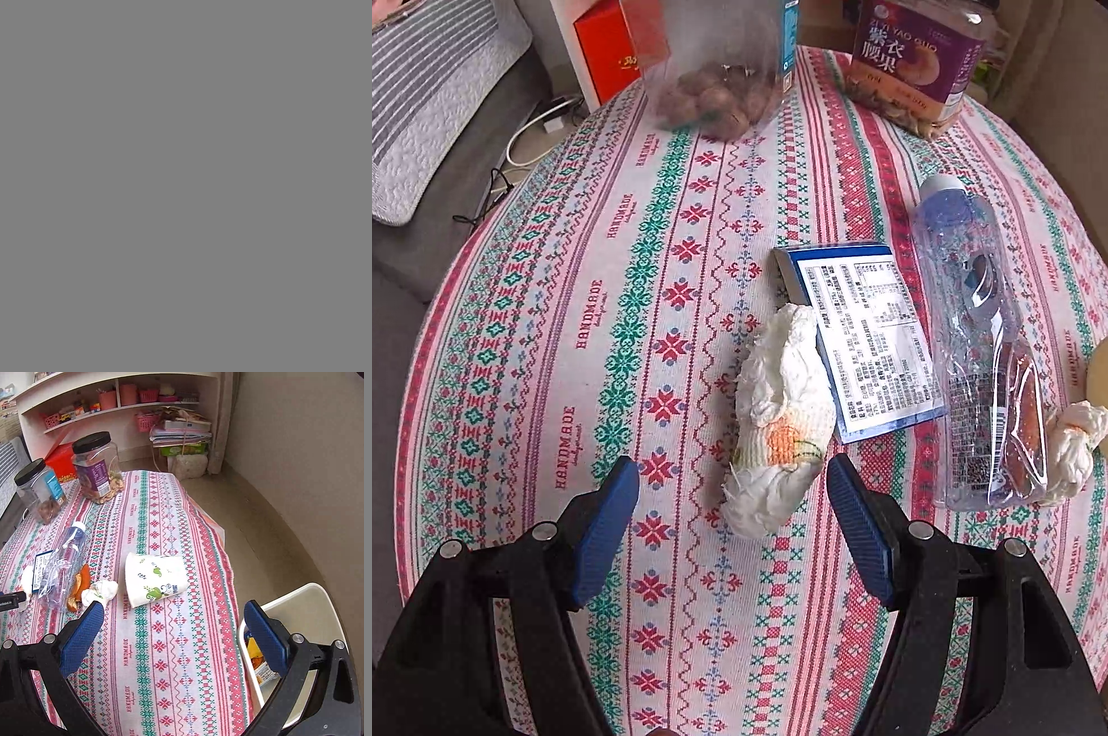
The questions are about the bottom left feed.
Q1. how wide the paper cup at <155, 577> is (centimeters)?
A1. roughly 8.4 cm

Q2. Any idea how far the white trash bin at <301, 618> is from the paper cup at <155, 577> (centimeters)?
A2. Best guess: 36.2 cm.

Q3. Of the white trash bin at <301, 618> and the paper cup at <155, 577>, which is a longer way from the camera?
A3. It would be the white trash bin.

